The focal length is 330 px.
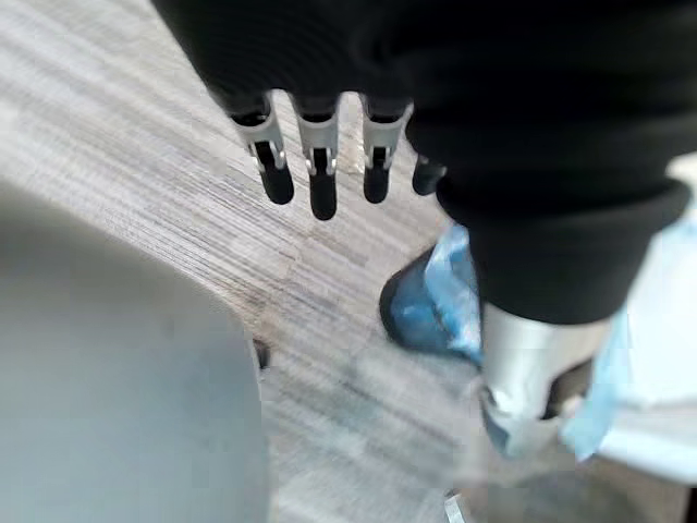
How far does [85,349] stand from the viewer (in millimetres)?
96

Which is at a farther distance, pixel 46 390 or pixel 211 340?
pixel 211 340

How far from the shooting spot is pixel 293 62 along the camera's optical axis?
7.0 cm

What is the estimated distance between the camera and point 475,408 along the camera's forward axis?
65.3 cm

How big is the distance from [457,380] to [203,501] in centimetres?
60.9

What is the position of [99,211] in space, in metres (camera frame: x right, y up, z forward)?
(-0.415, 0.095, 0.524)

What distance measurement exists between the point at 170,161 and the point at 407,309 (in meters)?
0.484

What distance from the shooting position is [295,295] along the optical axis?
589mm

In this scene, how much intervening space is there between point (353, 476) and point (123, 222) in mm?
564

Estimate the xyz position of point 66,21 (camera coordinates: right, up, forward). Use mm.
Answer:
(-524, 449, 573)

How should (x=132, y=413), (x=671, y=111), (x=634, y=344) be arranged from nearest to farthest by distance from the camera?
(x=671, y=111) → (x=132, y=413) → (x=634, y=344)

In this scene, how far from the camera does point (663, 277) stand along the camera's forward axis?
38.7 centimetres

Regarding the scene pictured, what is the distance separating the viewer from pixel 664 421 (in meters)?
0.372

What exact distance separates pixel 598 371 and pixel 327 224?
472 millimetres

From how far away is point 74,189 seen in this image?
1.709 ft

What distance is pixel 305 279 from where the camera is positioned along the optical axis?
60.1cm

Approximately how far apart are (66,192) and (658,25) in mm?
698

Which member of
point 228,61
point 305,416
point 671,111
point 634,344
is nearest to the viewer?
point 671,111

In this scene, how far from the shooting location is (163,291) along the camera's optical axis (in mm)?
125

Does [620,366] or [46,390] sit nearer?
[46,390]

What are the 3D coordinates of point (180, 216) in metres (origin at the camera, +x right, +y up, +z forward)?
(-0.305, 0.094, 0.560)

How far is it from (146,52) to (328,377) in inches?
26.87

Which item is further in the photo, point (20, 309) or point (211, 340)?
point (211, 340)
